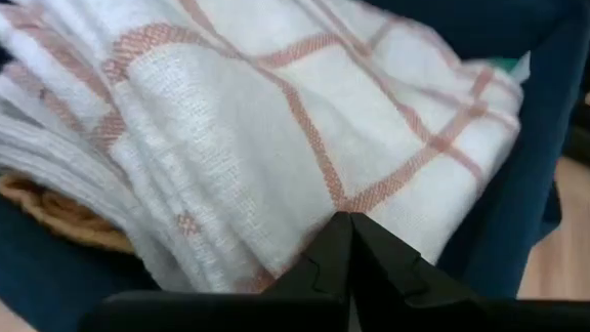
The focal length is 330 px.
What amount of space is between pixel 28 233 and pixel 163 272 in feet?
0.165

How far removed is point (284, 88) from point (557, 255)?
0.282 metres

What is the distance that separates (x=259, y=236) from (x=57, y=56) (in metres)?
0.093

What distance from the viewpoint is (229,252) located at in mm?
94

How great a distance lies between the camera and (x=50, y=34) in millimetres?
120

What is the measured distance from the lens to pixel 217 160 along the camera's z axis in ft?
0.317

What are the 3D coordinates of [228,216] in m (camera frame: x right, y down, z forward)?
(-0.019, 0.014, 0.094)

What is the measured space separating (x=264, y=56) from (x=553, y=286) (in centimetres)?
27.7

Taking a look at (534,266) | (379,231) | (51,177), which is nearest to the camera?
(379,231)

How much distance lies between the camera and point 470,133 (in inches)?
6.04

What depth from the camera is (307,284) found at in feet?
0.201

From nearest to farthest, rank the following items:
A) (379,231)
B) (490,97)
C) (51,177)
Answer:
(379,231), (51,177), (490,97)

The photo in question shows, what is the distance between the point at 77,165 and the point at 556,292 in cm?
32.0

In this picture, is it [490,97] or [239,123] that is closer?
[239,123]

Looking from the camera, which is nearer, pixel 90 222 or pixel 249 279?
pixel 249 279

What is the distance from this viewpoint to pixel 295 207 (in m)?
0.102

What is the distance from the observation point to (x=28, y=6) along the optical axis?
127mm

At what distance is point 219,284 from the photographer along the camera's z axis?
0.306ft

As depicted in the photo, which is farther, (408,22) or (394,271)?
(408,22)

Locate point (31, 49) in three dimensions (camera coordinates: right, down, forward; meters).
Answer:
(-0.089, -0.039, 0.116)

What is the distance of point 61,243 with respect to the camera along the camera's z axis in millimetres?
121

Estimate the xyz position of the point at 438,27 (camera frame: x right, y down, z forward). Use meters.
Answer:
(0.096, -0.093, 0.219)
